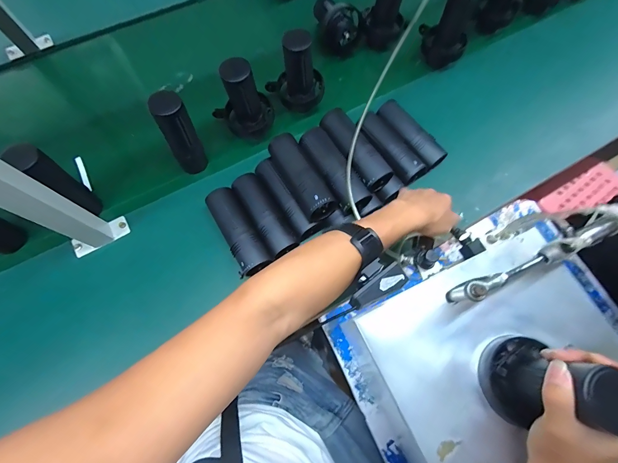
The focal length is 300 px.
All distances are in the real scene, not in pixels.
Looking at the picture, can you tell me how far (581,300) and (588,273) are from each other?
229 mm

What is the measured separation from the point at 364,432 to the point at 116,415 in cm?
46.6

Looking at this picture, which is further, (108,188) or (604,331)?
(108,188)

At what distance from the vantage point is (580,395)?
260mm

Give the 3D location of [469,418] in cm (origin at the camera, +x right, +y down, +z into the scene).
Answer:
(18.7, 21.8, 35.3)

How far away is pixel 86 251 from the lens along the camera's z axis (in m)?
0.561

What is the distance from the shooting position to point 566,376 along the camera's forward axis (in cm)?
27.1

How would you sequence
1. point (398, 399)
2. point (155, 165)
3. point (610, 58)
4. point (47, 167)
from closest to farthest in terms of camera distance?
point (398, 399), point (47, 167), point (155, 165), point (610, 58)

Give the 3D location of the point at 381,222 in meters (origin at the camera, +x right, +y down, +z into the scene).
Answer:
(0.087, -0.011, 0.367)

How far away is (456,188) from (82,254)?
74.2 cm

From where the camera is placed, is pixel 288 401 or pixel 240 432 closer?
pixel 240 432

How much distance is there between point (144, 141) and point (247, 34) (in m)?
1.121

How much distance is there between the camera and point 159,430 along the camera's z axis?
0.614 ft

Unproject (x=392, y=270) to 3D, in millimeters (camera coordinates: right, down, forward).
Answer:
(99, 46, 357)

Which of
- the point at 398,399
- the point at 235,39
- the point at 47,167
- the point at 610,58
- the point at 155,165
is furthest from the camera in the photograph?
the point at 235,39

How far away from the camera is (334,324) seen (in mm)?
534

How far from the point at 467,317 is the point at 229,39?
1596 mm

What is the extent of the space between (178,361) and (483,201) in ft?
2.011

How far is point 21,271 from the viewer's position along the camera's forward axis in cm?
55.6

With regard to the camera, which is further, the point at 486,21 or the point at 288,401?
the point at 486,21

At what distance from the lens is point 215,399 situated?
0.220 metres

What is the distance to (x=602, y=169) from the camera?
0.950m

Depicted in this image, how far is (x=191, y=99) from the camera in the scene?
0.698 m
